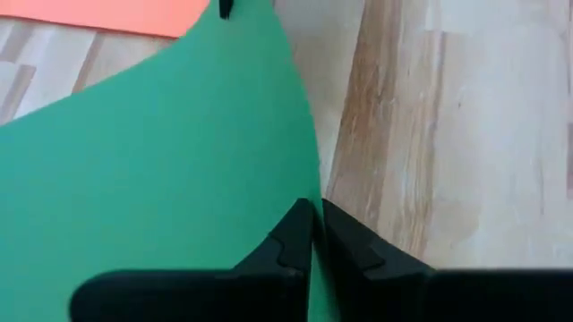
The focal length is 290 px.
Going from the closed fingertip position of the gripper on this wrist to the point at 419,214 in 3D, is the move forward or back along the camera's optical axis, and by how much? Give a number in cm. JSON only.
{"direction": "forward", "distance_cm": 8.2}

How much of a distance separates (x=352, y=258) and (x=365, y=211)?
0.136 m

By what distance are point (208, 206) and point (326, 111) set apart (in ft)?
0.359

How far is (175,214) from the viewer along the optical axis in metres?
0.197

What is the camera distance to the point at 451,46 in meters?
0.220

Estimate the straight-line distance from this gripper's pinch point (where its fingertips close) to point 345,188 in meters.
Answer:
0.095

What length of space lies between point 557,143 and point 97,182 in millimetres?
322

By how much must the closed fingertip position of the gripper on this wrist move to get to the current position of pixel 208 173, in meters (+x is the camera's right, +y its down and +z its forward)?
(-0.066, -0.012, 0.089)

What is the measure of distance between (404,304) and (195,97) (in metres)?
0.200

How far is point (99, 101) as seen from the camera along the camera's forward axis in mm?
223

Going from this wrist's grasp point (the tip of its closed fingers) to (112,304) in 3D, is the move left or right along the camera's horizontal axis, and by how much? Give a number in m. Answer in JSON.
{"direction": "left", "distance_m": 0.031}

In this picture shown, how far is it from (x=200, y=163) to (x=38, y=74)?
0.192 m

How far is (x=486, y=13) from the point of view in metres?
0.223

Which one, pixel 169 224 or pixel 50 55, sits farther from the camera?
pixel 50 55

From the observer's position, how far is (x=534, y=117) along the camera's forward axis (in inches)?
7.84

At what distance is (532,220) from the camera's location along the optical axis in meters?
0.185

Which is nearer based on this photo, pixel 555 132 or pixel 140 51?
pixel 555 132

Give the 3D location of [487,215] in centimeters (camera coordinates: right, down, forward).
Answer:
(13.1, 3.4, 18.9)

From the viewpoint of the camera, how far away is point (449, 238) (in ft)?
0.607

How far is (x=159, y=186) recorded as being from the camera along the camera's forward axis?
20.2 cm

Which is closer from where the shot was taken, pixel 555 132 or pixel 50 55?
pixel 555 132

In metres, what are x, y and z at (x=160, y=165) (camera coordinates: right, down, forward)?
(-0.091, 0.002, 0.205)

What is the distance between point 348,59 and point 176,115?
13.8cm

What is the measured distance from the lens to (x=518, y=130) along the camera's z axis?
19.9cm

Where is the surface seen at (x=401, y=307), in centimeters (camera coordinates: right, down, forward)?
(1.7, 2.2, 4.4)
